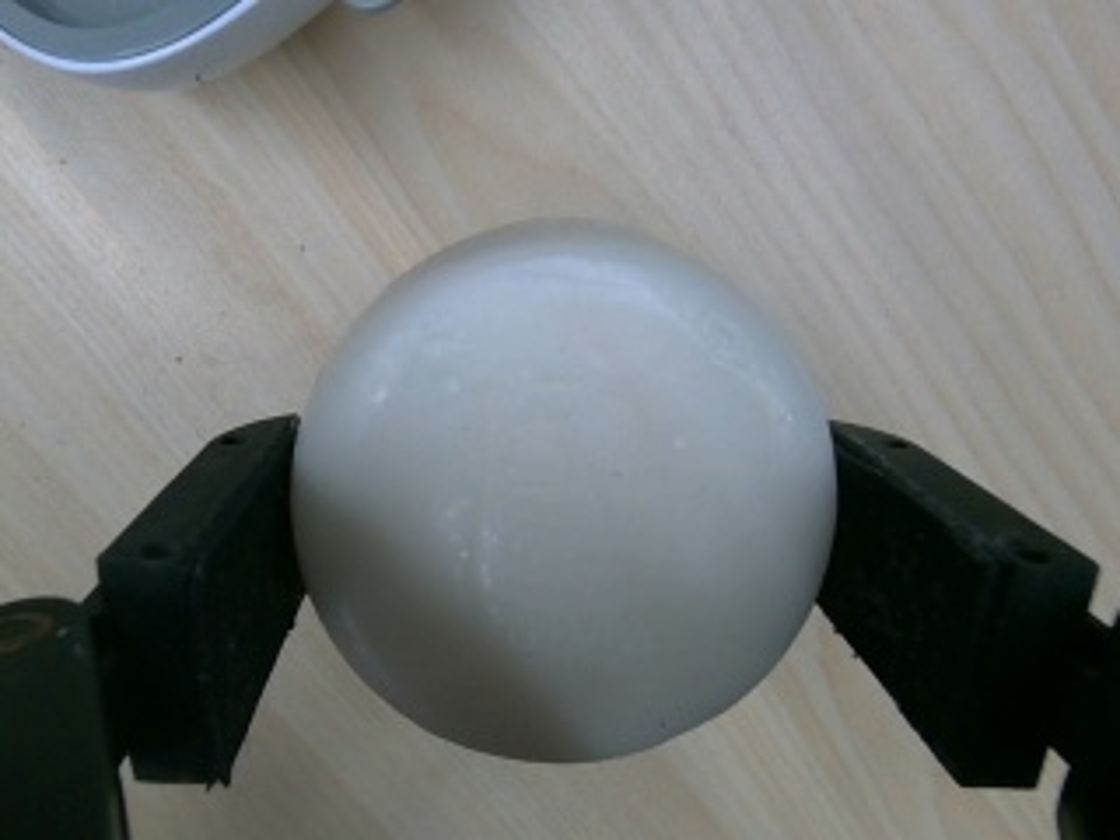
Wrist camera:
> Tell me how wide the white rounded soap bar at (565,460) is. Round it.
2in
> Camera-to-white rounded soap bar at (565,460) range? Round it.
3in
